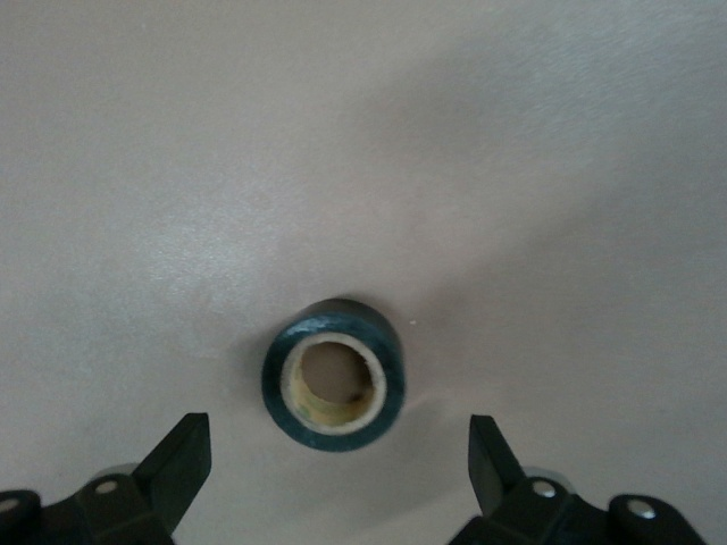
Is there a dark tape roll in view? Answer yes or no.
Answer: Yes
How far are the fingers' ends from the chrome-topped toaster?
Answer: I can't tell, because I don't see any chrome-topped toaster.
